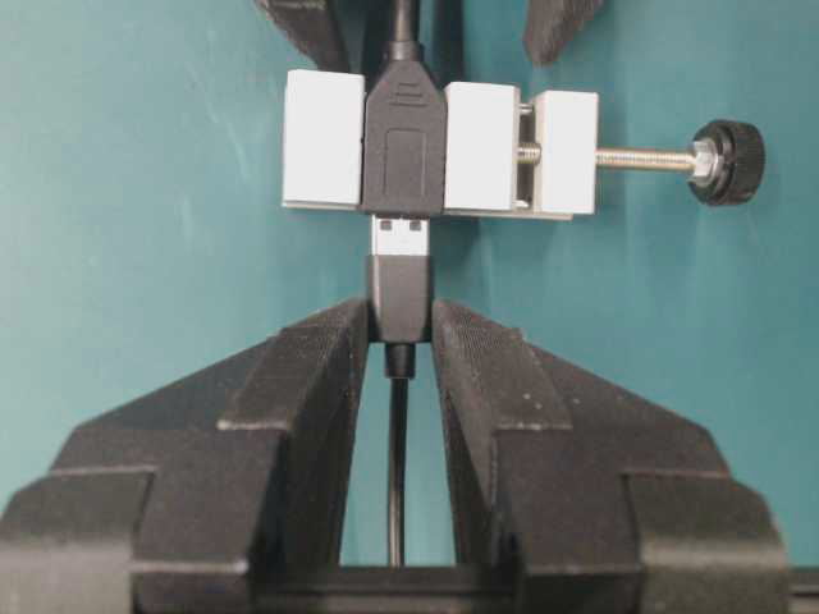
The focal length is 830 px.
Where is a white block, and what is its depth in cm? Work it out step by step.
Location: (323, 101)
Endpoints: (320, 206), (325, 72)
Size in pixels = √((325 − 320)² + (206 − 72)²) = 134 px
True size ≈ 2.7 cm
Distance = focal length × true size / size in pixels = 830 × 2.7 / 134 = 16.7 cm
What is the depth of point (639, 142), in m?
0.196
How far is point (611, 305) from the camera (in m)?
0.199
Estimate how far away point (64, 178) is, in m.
0.178
